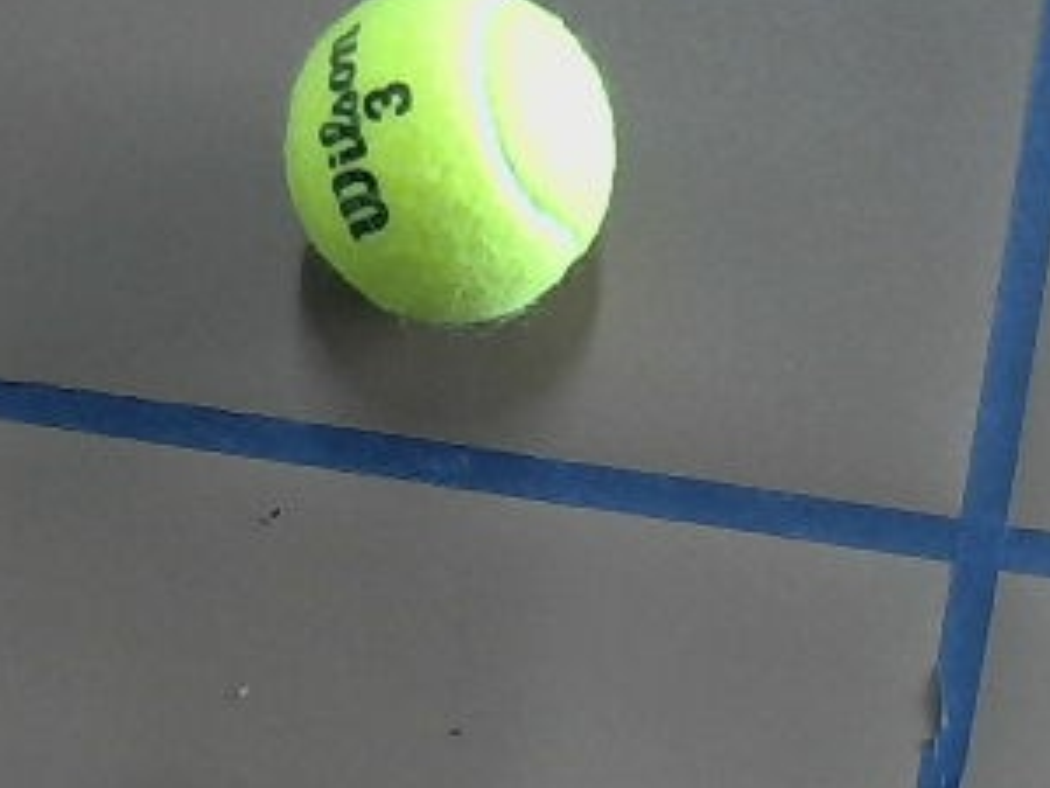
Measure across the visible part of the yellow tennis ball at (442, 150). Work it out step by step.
Real size ≈ 6.4 cm
Edge pixels: (288, 150), (614, 150)
Apparent size = 614 - 288 = 326 px
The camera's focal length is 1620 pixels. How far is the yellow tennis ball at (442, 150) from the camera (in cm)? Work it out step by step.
Depth = focal length · real size / apparent size = 1620 · 6.4 / 326 = 31.8 cm
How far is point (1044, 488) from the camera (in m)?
0.361
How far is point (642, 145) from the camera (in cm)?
36.6
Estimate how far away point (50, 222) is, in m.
0.375
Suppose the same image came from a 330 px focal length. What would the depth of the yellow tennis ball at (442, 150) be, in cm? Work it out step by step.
Depth = focal length · real size / apparent size = 330 · 6.4 / 326 = 6.5 cm
